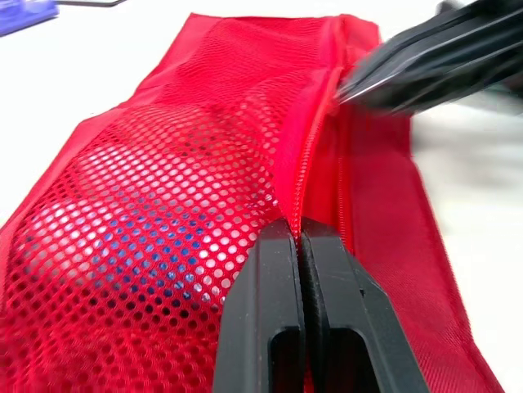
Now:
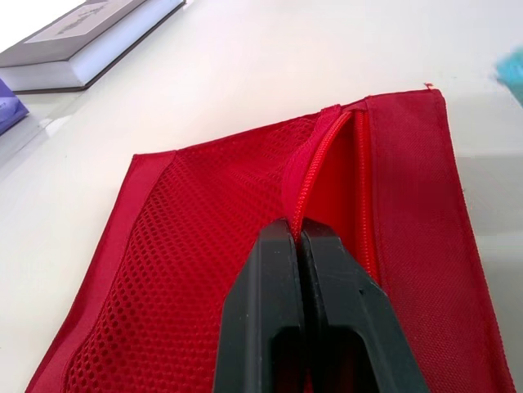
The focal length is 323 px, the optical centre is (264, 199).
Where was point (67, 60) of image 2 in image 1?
out of view
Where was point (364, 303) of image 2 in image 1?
on the gripper
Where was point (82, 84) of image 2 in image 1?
out of view
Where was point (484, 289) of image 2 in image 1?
on the gripper
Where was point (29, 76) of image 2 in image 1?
out of view
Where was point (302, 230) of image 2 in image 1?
on the gripper
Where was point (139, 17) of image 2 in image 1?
out of view
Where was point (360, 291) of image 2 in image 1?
on the gripper
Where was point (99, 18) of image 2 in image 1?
out of view
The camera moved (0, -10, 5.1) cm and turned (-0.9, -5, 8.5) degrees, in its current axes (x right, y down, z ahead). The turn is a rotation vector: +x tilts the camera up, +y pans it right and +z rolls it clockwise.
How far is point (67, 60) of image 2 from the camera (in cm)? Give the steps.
Same point in image 1: out of view, so can't triangulate
Depth by eye ~ 34.7 cm
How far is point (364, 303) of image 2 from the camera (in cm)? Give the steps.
Same point in image 1: it moves with the camera, so can't triangulate
Depth by eye ~ 6.1 cm
